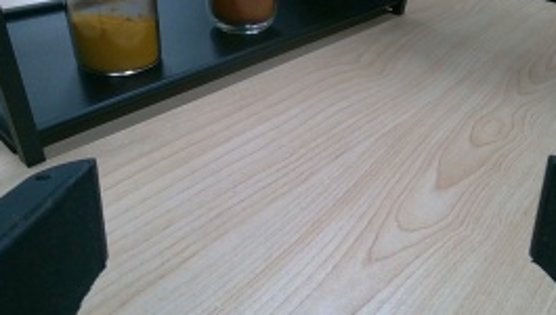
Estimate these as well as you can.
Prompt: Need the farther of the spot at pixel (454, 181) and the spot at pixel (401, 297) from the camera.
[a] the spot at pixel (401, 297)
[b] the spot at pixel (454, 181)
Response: [b] the spot at pixel (454, 181)

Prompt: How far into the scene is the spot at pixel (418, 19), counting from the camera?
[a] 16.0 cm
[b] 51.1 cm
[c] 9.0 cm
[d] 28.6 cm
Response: [b] 51.1 cm

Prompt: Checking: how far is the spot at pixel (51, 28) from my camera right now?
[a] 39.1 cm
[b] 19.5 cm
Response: [a] 39.1 cm

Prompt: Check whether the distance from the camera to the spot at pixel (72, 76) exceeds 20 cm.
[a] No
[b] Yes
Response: [b] Yes

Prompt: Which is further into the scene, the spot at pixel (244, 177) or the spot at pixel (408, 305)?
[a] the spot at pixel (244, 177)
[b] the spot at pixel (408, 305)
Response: [a] the spot at pixel (244, 177)

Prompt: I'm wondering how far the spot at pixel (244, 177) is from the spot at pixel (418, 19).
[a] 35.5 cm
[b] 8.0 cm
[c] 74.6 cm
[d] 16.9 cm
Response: [a] 35.5 cm

